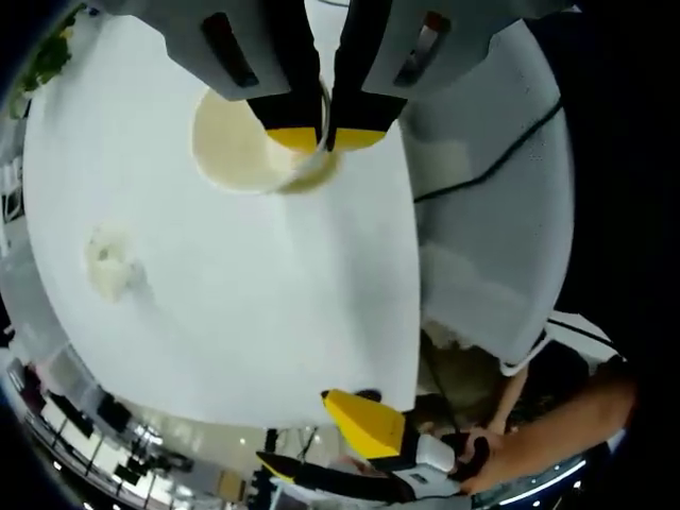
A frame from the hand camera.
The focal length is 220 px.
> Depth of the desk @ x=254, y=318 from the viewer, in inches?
About 11.7 inches
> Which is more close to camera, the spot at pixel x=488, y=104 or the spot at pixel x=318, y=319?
The spot at pixel x=488, y=104
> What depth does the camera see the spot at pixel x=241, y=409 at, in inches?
About 15.1 inches
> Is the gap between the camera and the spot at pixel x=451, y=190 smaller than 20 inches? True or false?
True
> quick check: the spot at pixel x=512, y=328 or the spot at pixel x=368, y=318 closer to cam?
The spot at pixel x=512, y=328
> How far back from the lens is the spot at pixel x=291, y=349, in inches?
About 12.5 inches
